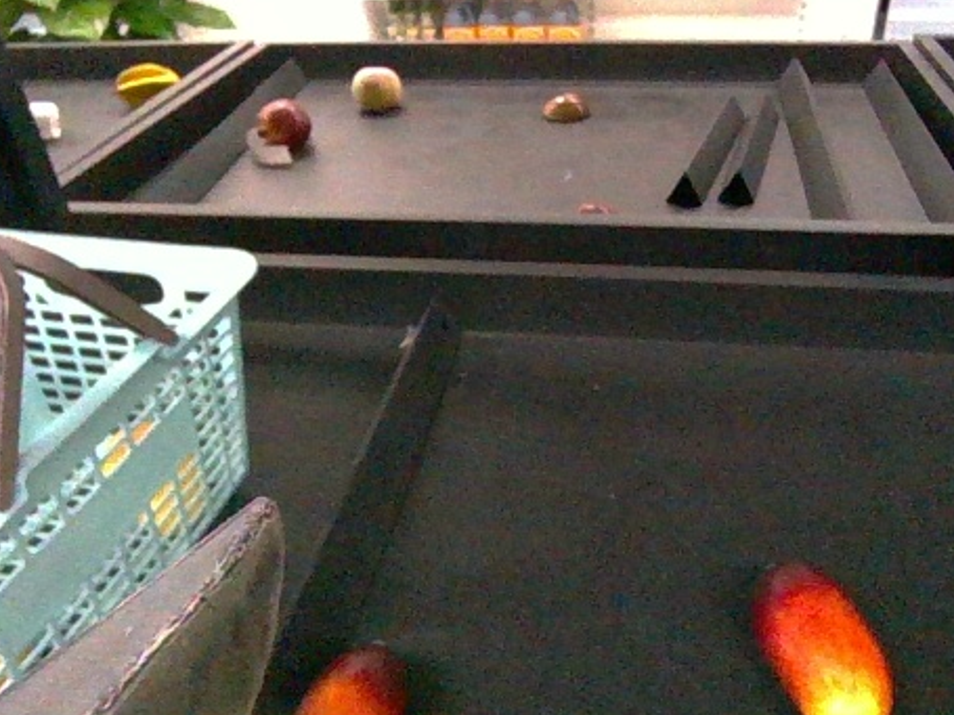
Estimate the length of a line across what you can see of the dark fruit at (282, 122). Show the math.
Real size ≈ 7.9 cm
Opposite edges: (259, 114), (310, 132)
Size in the image = √((310 − 259)² + (132 − 114)²) = 54 px
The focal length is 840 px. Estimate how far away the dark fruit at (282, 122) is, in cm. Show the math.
Distance = focal length × real size / size in the image = 840 × 7.9 / 54 = 122.9 cm
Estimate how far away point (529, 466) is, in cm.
70.3
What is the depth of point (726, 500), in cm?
66.3
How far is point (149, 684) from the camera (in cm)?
7.1
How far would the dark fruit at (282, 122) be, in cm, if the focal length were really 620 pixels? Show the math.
Distance = focal length × real size / size in the image = 620 × 7.9 / 54 = 90.7 cm
